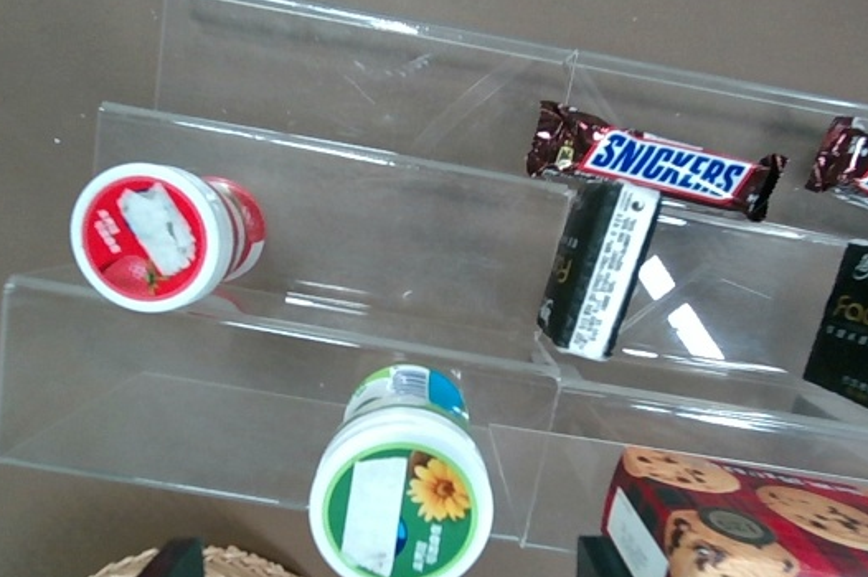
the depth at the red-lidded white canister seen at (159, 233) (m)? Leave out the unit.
0.23
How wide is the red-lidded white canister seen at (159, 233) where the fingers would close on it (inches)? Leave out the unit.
2
